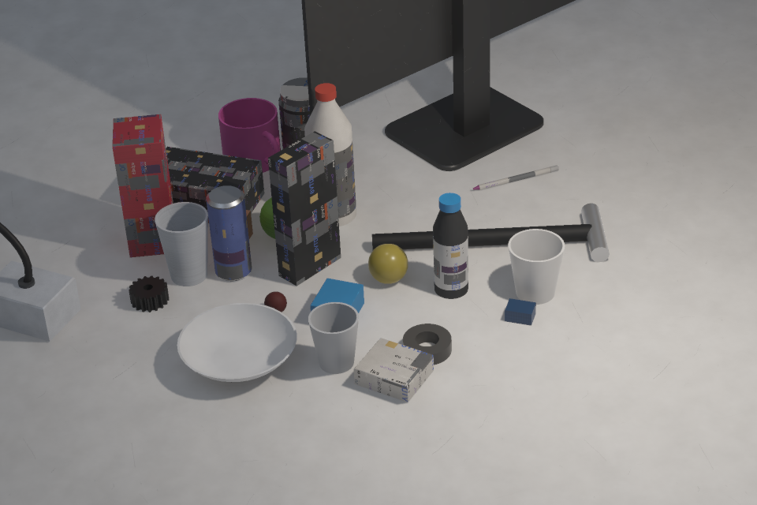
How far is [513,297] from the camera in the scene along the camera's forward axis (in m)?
2.278

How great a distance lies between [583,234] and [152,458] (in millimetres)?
718

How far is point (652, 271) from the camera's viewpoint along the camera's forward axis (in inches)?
91.10

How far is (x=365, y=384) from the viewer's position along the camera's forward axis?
213.2 cm

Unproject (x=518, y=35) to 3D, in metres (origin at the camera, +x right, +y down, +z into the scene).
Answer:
(0.247, -0.381, 2.880)

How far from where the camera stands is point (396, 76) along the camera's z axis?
2476 mm

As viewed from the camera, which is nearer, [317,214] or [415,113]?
[317,214]

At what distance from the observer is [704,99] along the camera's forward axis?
2685mm

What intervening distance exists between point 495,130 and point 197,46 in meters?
0.606

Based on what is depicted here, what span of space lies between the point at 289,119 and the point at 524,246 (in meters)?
0.465

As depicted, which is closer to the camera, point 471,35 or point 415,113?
point 471,35

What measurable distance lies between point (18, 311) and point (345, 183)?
507 mm

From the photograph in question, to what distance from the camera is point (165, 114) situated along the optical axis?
8.893 ft

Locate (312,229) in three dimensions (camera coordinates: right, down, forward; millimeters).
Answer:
(-92, -33, 2293)

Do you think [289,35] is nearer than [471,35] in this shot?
No

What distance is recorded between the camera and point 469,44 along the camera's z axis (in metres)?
2.511

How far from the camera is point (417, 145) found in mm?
2586
